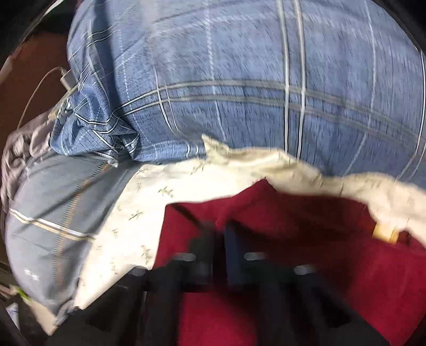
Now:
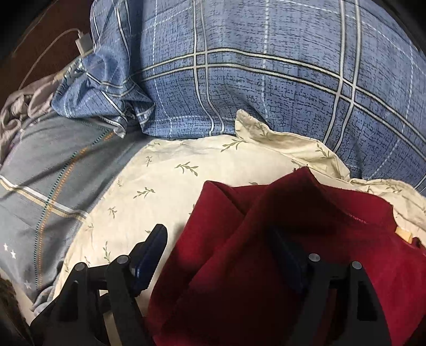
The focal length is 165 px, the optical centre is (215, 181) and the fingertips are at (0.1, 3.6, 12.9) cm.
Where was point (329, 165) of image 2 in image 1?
[295, 171]
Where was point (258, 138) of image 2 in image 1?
[225, 156]
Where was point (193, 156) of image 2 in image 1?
[171, 180]
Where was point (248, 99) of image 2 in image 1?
[205, 127]
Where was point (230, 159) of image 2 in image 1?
[199, 180]
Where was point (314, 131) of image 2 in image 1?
[273, 142]
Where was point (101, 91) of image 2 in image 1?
[91, 129]
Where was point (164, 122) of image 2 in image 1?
[149, 148]
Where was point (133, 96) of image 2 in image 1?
[118, 132]
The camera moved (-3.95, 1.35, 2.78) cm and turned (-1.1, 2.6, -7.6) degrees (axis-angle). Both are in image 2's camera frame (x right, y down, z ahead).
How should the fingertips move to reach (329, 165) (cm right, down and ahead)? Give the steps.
Same point in image 1: (295, 171)
Lens distortion: too large to triangulate
Estimated depth ≈ 14.5 cm
Right of the camera ≈ 12.2 cm
Down from the camera ≈ -1.7 cm
Offset = (right, down, depth) − fingertips = (12.2, -1.7, 14.5) − (0.1, 3.6, 12.9) = (12.1, -5.3, 1.6) cm
Between the fingers? no
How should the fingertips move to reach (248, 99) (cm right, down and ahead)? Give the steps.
Same point in image 1: (205, 127)
Lens distortion: large, but it has little effect on this depth
Corrected for the turn = (205, 127) rotated by (1.1, -2.6, 7.6) degrees = (205, 122)
Parallax in x = 205 − 248 = -43 px
Pixels from centre = 205 − 215 = -10 px
Depth = (focal length × move right − pixels from centre × move ahead) / parallax = (165 × (-3.95) − (-10) × 2.78) / (-43) = (-651.75 − (-27.8)) / (-43) = -623.95 / (-43) = 14.5 cm
Right of the camera ≈ 3.2 cm
Down from the camera ≈ -8.0 cm
Offset = (right, down, depth) − fingertips = (3.2, -8.0, 14.5) − (0.1, 3.6, 12.9) = (3.1, -11.6, 1.6) cm
Between the fingers? no
